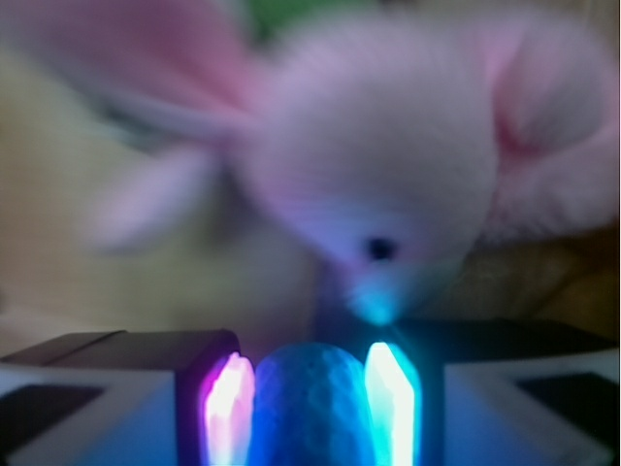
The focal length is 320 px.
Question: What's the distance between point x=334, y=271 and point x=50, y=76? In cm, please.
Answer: 8.5 centimeters

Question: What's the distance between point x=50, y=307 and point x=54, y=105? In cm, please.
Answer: 5.4 centimeters

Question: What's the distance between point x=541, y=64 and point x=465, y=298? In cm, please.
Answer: 6.3 centimeters

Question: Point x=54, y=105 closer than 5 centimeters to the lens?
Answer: no

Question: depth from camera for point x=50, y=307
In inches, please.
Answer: 3.4 inches

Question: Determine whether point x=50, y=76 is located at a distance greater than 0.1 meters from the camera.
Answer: no

